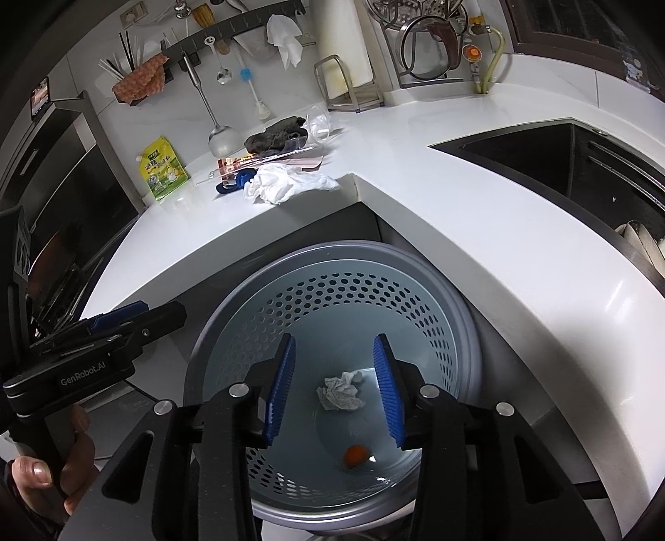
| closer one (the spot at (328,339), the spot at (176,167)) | the spot at (328,339) |
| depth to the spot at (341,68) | 17.2 inches |
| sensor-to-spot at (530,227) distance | 4.8 inches |
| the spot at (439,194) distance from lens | 6.8 inches |
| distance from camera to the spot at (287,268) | 11.4 inches |
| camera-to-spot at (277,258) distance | 11.5 inches |
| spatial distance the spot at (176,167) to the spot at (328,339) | 27.2 inches |
